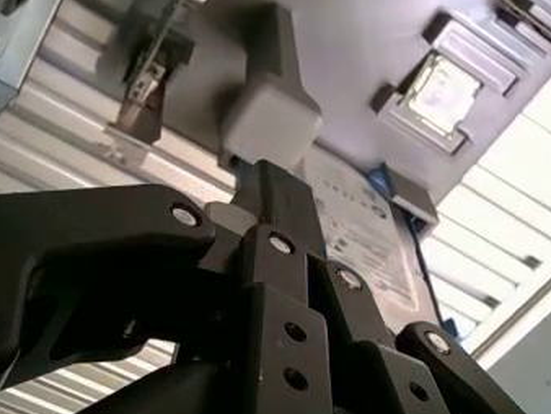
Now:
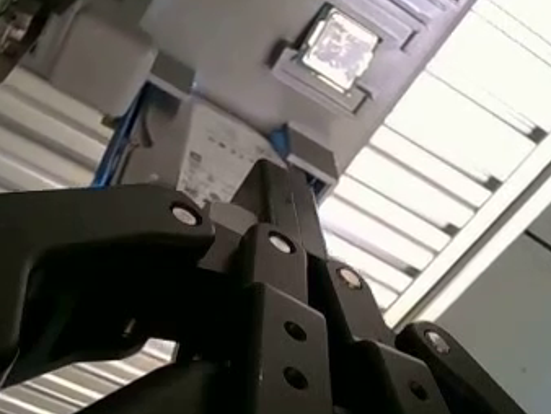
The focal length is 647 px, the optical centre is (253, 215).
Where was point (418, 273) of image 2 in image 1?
[497, 303]
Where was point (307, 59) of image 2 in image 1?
[412, 103]
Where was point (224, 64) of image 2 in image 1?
[330, 107]
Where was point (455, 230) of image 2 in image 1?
[537, 263]
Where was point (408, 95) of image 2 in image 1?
[503, 136]
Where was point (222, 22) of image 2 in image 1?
[332, 68]
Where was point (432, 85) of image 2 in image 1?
[530, 128]
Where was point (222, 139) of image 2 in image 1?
[334, 182]
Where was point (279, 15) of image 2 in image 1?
[387, 62]
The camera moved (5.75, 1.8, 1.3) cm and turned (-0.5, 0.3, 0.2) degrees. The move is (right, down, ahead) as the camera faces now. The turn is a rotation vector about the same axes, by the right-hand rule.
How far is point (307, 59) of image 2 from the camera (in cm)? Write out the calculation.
Match in image 1: (412, 103)
Lens distortion: small
With the camera's turn undone = (412, 103) rotated by (0.5, -0.3, -0.2) degrees = (408, 97)
Parallax in x = 408 − 307 = 101 px
Pixels from centre = 408 − 253 = 155 px
Depth = (focal length × move right − pixels from centre × move ahead) ÷ parallax = (647 × 5.75 − 155 × 1.3) ÷ 101 = (3720.25 − 201.5) ÷ 101 = 3518.75 ÷ 101 = 34.8 cm
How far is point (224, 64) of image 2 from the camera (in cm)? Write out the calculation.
Match in image 1: (330, 107)
Lens distortion: small
With the camera's turn undone = (330, 107) rotated by (0.5, -0.3, -0.2) degrees = (326, 101)
Parallax in x = 326 − 224 = 102 px
Pixels from centre = 326 − 253 = 73 px
Depth = (focal length × move right − pixels from centre × move ahead) ÷ parallax = (647 × 5.75 − 73 × 1.3) ÷ 102 = (3720.25 − 94.9) ÷ 102 = 3625.35 ÷ 102 = 35.5 cm
